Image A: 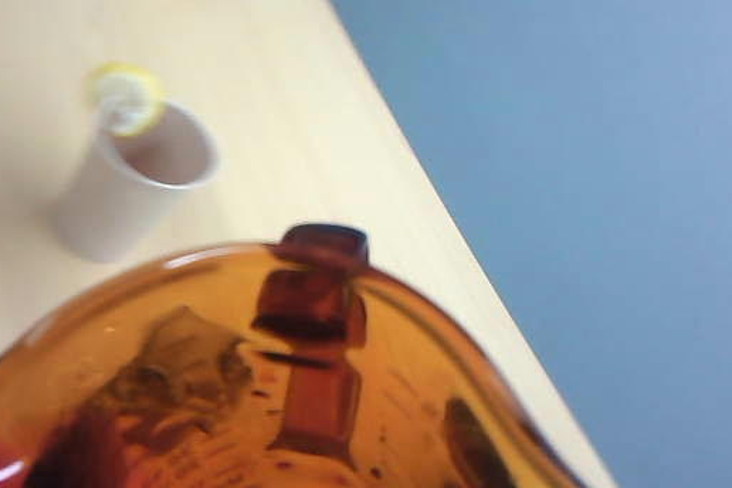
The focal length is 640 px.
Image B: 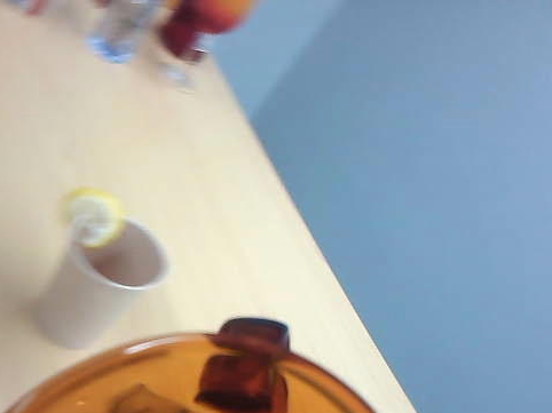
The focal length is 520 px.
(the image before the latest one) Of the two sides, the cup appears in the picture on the left.
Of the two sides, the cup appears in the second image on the left.
